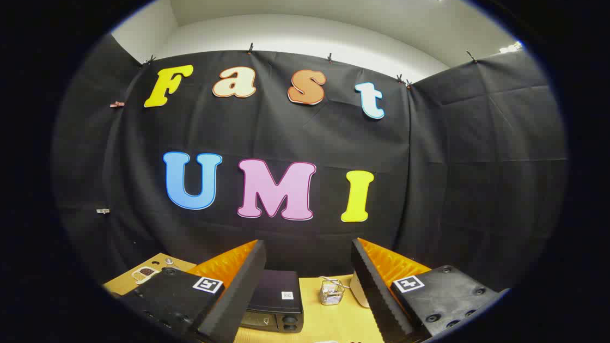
(1) Can you tell me whether the point at (340,243) or the black toaster oven at pixel (276,300) is closer to the camera?
Solution: That's the black toaster oven at pixel (276,300).
(2) Given the point at (197,147) and the point at (380,188), return the one closer to the camera.
Solution: Looks like the point at (197,147).
(3) what depth is the point at (269,188) at
Solution: Around 781 mm.
(4) how far the point at (270,149) from the black toaster oven at pixel (276,300)
Solution: Roughly 683 mm in a straight line.
(5) What distance is there between the point at (340,243) and the point at (197,147)?
Solution: I'd say 877 mm.
(6) Please tell me the depth of the point at (205,156) as seen from the camera.
Solution: Approximately 744 mm.
(7) What depth would a depth sensor at the camera report for the point at (392,53)?
Solution: I'd estimate 1096 mm.
